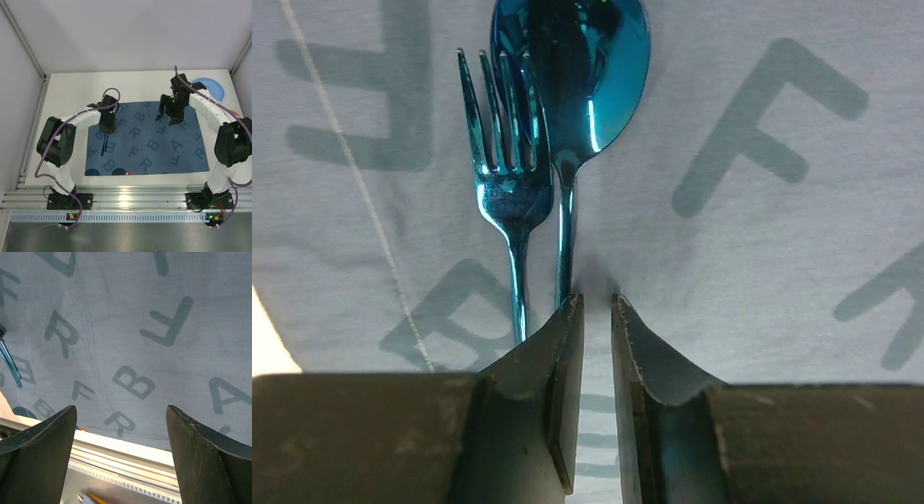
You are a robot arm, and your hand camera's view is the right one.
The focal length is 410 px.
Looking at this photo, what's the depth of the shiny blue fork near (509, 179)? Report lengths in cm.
roughly 12.5 centimeters
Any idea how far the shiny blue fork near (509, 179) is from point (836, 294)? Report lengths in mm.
roughly 125 millimeters
